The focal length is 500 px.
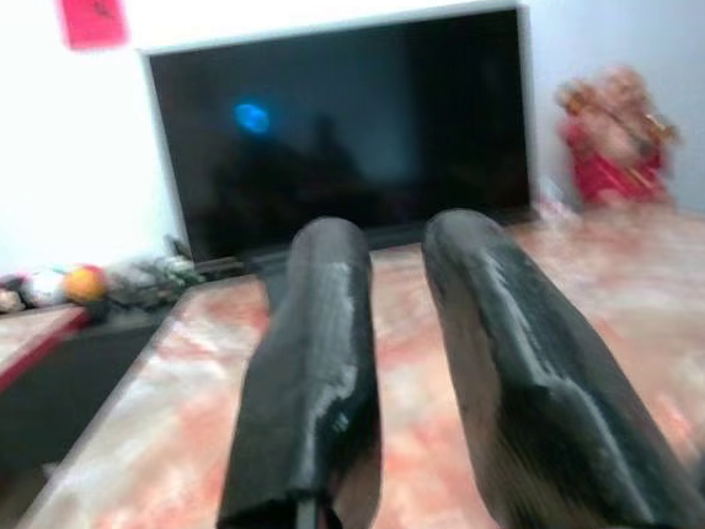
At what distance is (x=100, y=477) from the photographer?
1.324 ft

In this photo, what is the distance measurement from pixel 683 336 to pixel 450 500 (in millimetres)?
338

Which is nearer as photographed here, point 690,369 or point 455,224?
point 455,224

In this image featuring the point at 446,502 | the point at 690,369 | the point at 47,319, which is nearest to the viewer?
the point at 446,502

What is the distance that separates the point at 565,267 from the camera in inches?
30.72

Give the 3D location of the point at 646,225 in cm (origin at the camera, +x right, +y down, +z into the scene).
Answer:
(58.9, -7.7, 99.0)

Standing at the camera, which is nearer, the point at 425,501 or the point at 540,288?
the point at 540,288

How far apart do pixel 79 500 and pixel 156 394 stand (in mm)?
167

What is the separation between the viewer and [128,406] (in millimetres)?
521

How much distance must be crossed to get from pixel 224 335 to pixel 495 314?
0.66 m

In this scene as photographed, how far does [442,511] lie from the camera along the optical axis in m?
0.32

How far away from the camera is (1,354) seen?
727mm

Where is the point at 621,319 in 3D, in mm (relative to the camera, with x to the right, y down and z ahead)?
(309, 63, 568)

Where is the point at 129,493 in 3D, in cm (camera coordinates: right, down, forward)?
(-17.1, 17.6, 37.7)

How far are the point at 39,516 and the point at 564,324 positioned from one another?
0.44m

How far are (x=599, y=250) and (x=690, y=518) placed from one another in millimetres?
891

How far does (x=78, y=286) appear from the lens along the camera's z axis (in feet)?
3.77

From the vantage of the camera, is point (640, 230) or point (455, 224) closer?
point (455, 224)

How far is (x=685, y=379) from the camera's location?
432mm

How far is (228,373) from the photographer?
0.57 metres

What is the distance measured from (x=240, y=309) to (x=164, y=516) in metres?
0.46

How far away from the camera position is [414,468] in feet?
1.20

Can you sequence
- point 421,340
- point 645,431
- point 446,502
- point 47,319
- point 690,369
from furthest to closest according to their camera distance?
point 47,319 → point 421,340 → point 690,369 → point 446,502 → point 645,431
